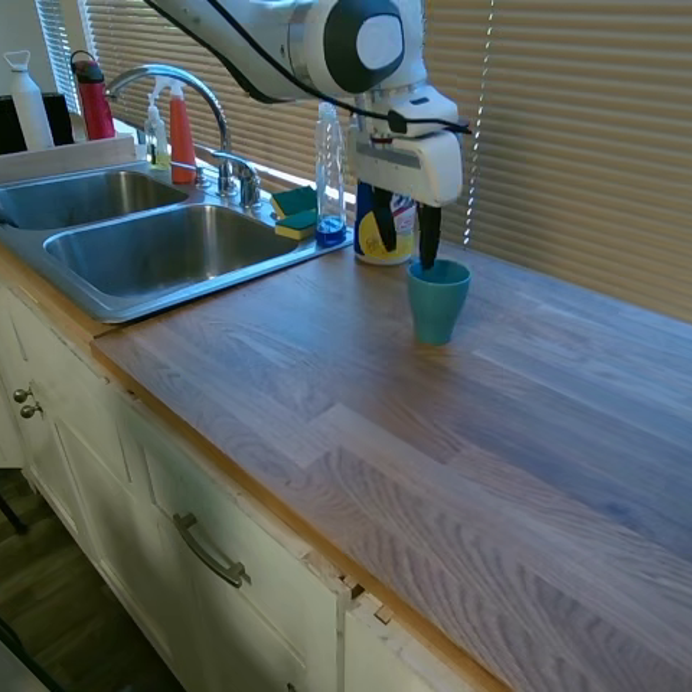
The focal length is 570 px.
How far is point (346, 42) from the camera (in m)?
0.513
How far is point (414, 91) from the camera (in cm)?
61.2
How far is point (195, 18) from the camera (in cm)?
52.1
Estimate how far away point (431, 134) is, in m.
0.600
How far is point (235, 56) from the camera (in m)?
0.575
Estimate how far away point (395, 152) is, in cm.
66.1
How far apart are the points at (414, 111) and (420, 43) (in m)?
0.080
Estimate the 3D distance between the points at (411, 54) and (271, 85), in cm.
15.2
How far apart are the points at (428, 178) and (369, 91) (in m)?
0.114
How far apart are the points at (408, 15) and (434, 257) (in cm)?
26.8
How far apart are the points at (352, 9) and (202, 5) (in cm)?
13.8
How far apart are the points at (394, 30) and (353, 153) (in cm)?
21.1
